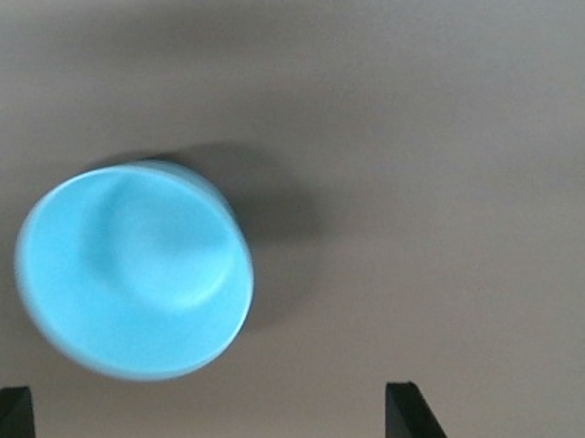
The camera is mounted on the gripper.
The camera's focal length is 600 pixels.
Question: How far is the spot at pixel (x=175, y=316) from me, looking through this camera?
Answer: about 350 mm

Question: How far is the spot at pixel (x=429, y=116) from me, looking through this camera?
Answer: about 312 mm

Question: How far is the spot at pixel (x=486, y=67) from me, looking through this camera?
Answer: about 301 mm

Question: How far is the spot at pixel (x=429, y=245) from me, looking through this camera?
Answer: about 342 mm

